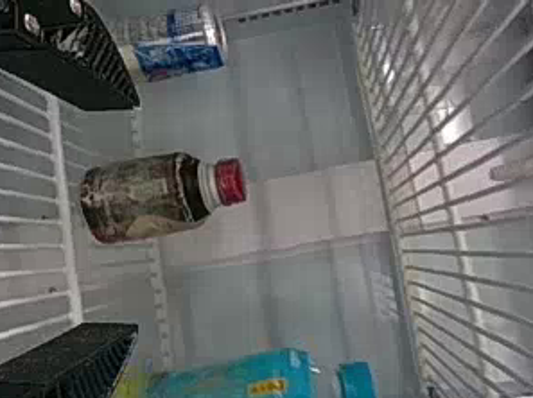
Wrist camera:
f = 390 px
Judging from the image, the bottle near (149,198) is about 12.6 cm long.
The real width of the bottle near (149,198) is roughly 6.2 cm.
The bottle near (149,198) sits 30.2 cm from the camera.
